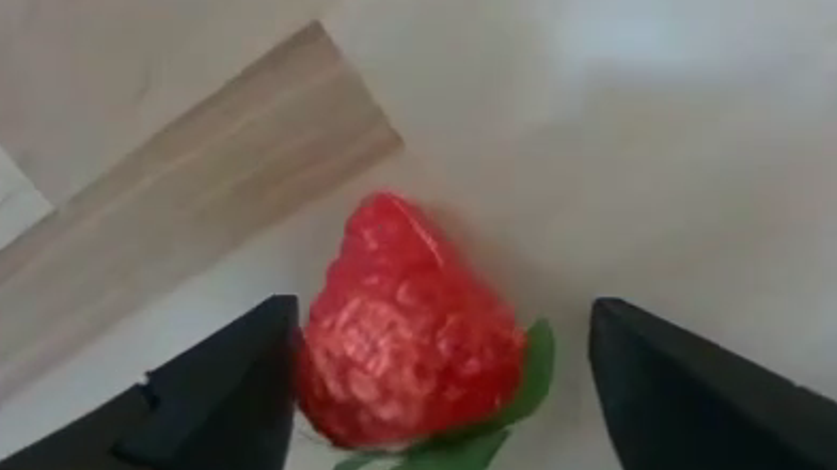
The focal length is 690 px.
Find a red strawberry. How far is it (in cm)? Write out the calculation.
Location: (413, 338)
Opposite edges: (308, 415), (470, 270)
Span in the image = √((470 − 308)² + (415 − 270)²) = 217 px
Actual span ≈ 3.0 cm
Depth = focal length × actual span / span in the image = 690 × 3.0 / 217 = 9.5 cm
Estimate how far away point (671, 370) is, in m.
0.081
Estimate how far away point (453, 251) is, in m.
0.102
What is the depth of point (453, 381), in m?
0.089
